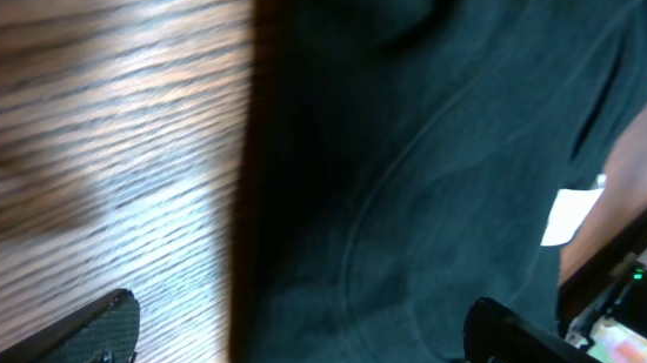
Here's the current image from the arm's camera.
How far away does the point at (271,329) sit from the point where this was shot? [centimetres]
About 14cm
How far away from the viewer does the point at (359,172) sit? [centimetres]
About 11cm
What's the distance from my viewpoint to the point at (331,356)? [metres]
About 0.14m
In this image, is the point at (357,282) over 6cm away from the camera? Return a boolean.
True
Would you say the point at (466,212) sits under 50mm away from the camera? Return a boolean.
False
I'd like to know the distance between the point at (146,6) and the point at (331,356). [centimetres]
About 13cm
